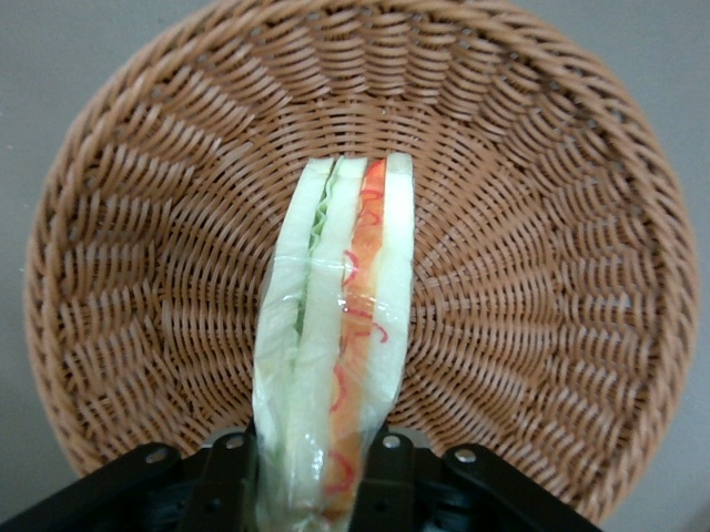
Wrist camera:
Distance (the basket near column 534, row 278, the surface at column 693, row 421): 14.6 cm
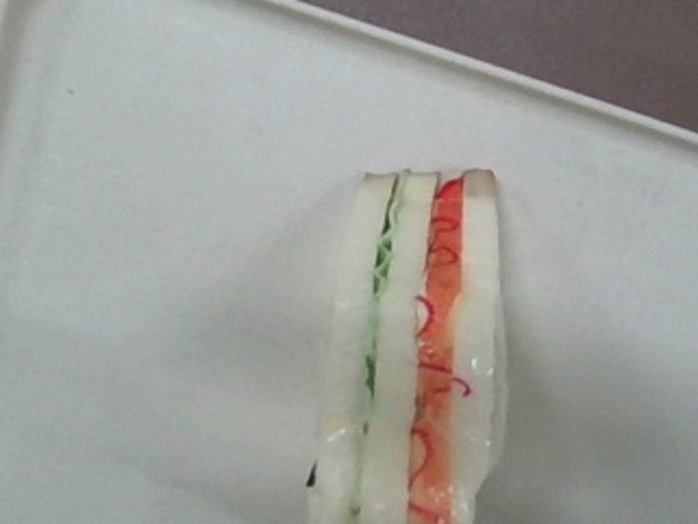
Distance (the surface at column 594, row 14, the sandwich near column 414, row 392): 14.4 cm
